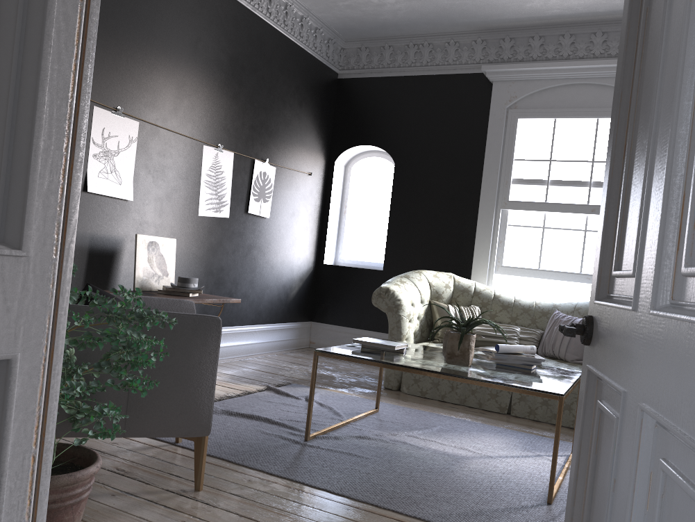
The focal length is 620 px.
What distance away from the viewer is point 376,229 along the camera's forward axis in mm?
7960

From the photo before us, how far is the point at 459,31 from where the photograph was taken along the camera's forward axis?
281 inches

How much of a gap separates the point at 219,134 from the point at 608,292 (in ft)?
16.4

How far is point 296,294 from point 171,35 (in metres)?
3.34

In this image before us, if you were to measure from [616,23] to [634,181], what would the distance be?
5901 millimetres

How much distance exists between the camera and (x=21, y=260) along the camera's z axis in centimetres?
98

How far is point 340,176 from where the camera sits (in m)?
8.07

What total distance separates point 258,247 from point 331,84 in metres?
2.47

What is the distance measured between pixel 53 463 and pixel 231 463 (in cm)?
117

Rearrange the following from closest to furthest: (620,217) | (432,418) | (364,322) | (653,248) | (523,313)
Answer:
(653,248)
(620,217)
(432,418)
(523,313)
(364,322)

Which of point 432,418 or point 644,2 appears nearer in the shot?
point 644,2

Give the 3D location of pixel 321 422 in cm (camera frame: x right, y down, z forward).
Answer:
(-18, 110, 417)

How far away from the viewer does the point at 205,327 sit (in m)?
2.72

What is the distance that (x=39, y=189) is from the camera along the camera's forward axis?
0.99 m

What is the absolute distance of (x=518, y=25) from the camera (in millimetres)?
6784

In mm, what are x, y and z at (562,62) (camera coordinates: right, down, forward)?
(2255, -2079, 6488)

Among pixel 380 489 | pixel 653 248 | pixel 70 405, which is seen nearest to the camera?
pixel 653 248

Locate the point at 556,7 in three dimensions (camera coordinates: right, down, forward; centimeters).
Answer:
(211, -255, 627)

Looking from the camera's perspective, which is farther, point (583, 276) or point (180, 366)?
point (583, 276)

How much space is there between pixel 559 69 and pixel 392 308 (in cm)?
318

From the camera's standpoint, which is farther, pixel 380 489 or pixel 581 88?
pixel 581 88

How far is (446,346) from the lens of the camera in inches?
146

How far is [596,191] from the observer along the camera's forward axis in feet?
21.1
